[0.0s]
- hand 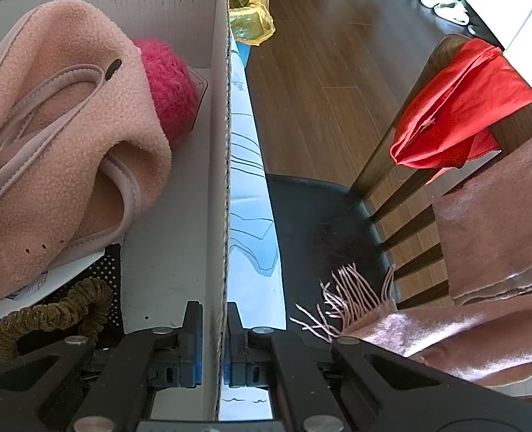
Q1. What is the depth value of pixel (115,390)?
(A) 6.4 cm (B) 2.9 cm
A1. (A)

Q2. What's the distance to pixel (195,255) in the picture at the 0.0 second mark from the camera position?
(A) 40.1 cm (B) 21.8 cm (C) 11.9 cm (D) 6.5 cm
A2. (B)

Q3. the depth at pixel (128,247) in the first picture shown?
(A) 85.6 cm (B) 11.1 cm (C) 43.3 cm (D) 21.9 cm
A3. (D)

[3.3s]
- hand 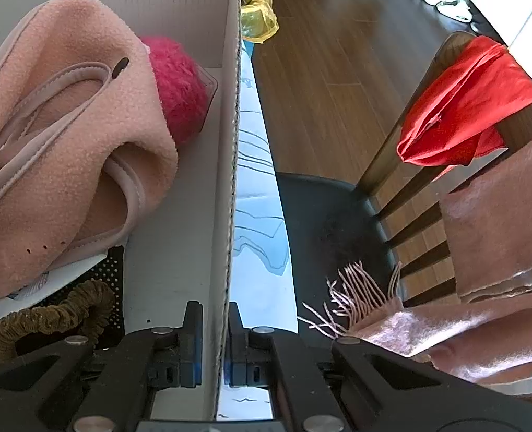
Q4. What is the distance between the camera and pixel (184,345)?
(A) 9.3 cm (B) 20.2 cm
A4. (A)

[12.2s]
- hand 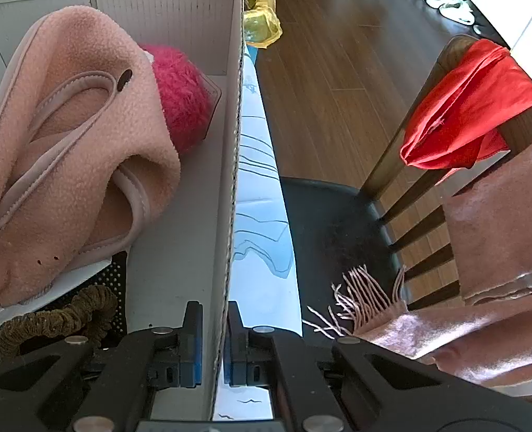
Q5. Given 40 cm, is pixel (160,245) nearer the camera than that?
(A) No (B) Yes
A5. (B)

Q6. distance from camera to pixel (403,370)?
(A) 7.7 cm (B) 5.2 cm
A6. (A)

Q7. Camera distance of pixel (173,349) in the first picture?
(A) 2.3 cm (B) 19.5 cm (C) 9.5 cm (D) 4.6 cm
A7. (C)

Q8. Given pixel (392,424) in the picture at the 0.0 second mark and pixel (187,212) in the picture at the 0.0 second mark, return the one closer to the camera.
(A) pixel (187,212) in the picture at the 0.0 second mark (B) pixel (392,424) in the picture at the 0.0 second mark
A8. (B)

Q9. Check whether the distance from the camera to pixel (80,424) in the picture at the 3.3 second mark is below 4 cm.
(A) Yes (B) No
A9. (B)

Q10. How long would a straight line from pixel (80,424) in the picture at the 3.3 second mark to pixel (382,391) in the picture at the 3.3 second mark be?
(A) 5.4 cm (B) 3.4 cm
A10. (A)

